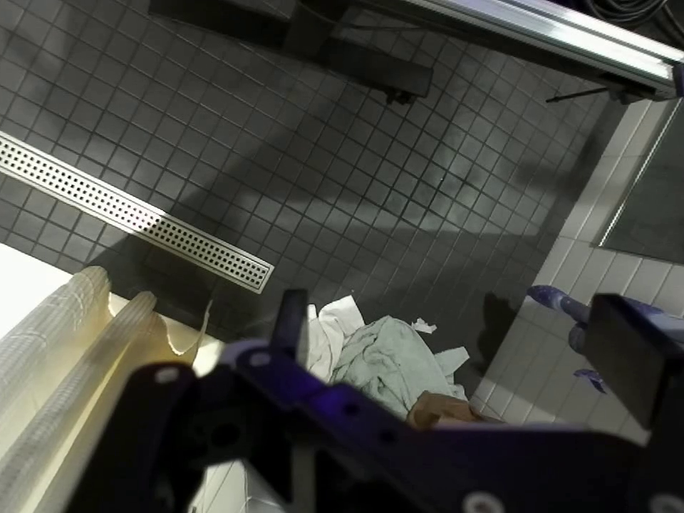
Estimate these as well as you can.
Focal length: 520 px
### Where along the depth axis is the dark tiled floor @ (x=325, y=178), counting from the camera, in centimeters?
126.6

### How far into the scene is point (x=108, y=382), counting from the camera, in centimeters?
80.7

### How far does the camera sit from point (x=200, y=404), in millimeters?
108

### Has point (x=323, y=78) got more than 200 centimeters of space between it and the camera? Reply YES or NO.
NO.

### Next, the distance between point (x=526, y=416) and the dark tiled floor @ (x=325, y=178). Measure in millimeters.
718

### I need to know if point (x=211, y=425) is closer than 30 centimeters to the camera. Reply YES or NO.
YES.

